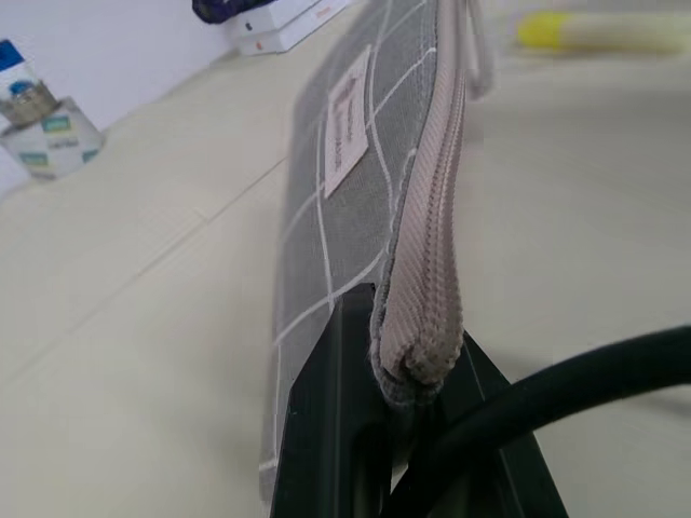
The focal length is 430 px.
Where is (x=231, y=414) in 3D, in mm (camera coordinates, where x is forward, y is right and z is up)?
(170, -45, -62)

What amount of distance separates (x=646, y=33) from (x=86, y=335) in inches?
15.94

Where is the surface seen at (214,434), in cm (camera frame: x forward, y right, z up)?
(16.6, -5.1, -6.9)

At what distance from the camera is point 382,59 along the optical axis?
0.14 meters

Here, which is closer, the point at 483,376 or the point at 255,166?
the point at 483,376

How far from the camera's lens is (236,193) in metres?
0.32

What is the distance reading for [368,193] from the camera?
122mm

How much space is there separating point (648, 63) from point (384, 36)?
0.675ft

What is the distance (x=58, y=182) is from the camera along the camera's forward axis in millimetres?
502

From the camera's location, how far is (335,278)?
12.0 cm

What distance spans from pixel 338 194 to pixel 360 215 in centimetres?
1.9

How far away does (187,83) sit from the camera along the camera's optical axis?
626mm

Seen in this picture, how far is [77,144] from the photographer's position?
50.0 centimetres

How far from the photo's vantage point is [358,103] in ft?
0.49

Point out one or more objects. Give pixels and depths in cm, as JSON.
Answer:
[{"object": "grey fabric", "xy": [346, 162], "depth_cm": 14.0}]

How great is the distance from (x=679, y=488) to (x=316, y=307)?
0.10 m

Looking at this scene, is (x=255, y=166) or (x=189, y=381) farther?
(x=255, y=166)

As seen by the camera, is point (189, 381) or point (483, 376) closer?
point (483, 376)
